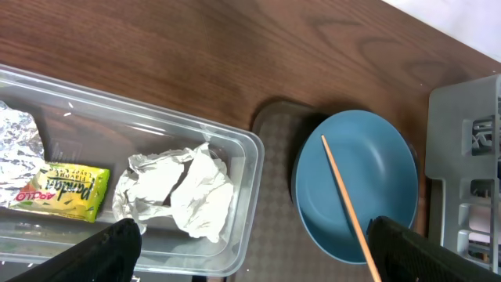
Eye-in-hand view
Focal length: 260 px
The side of the gripper that the foil is on is the left.
The side of the gripper that the wooden chopstick is on is the right.
From where the picture was taken, the foil is about 25 cm away.
The z-distance from the camera to the wooden chopstick is 34 cm.
In the tool frame, the up-or-down offset from the tool line to the wooden chopstick is 19 cm down.
